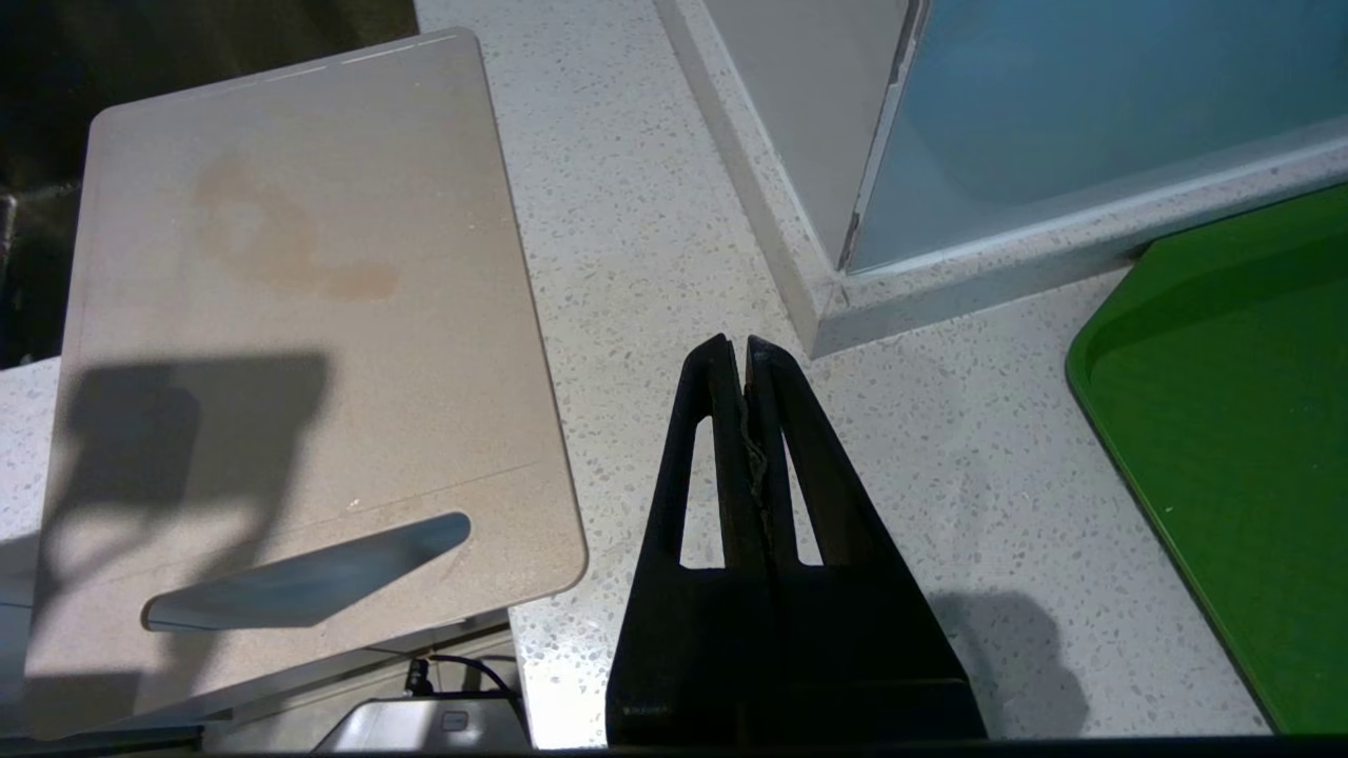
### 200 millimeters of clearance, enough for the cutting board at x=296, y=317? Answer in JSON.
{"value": false}

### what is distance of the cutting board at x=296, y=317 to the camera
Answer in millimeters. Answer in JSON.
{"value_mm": 397}

